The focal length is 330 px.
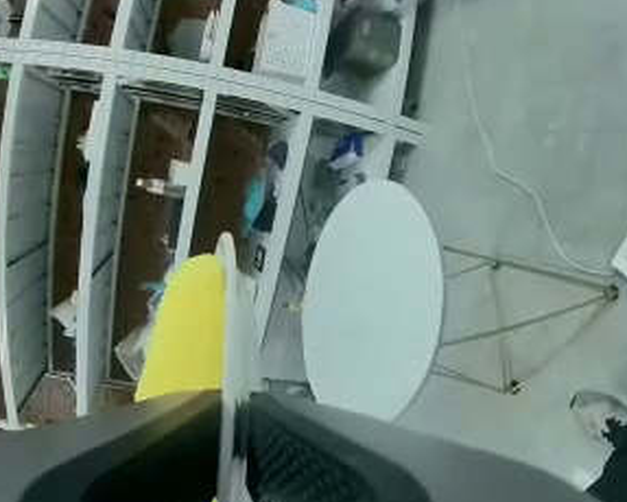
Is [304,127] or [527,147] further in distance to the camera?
[304,127]

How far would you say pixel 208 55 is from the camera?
1.190 meters

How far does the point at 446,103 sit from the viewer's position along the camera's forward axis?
1386mm

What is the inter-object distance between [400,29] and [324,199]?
94.0 cm

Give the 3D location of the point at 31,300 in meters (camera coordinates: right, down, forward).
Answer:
(-1.596, 0.313, 1.464)

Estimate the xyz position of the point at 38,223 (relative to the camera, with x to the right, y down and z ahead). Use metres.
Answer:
(-1.524, -0.141, 1.442)

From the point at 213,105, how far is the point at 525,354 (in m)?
1.396

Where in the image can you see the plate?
(228, 335)

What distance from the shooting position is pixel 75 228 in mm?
1672

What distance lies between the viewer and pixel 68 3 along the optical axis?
1.139m

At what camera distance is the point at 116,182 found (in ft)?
5.176

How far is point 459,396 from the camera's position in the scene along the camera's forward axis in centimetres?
111.8

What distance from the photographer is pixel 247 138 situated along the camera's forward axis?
6.188ft

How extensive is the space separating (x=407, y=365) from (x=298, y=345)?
1673 millimetres

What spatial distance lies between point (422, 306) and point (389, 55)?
1.367 meters

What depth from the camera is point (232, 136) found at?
6.074 ft

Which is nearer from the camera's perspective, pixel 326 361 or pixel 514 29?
pixel 326 361

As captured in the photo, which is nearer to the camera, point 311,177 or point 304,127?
point 304,127

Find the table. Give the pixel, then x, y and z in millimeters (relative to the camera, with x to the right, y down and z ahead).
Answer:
[379, 304], at (121, 97, 613)

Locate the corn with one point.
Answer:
(175, 330)
